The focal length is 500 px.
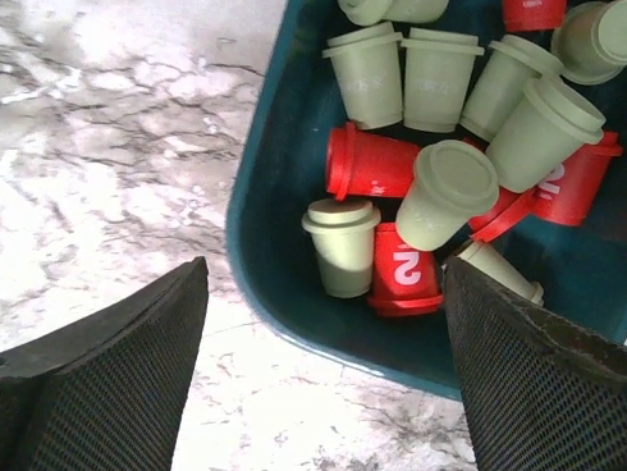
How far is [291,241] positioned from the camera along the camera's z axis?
0.252 m

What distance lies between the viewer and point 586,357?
0.077m

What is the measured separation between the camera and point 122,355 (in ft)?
0.295

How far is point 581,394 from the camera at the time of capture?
67 mm

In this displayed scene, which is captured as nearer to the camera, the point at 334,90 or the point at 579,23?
the point at 579,23

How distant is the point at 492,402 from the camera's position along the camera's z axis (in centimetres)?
10.5

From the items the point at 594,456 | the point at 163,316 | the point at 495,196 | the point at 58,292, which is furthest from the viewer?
the point at 58,292

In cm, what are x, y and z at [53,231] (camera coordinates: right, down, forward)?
(-14.1, -0.3, 27.6)

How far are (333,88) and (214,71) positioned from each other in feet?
0.203

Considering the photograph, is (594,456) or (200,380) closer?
(594,456)

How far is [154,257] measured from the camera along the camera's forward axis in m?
0.273

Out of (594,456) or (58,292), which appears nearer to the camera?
(594,456)

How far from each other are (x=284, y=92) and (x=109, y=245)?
13.8cm

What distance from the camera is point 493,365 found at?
0.103m

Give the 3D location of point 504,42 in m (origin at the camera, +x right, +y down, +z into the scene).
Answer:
(0.083, -0.084, 0.211)

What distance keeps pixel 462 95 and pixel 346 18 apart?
65 millimetres

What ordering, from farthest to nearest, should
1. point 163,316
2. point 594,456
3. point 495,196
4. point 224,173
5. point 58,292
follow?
1. point 58,292
2. point 224,173
3. point 495,196
4. point 163,316
5. point 594,456

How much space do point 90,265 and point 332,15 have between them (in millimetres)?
182

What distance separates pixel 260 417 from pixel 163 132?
0.164 meters

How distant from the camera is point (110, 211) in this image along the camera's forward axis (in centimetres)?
27.1

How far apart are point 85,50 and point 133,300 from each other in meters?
0.199

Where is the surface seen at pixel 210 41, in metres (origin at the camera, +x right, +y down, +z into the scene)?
(-0.052, -0.098, 0.250)

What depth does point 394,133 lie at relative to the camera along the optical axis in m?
0.242
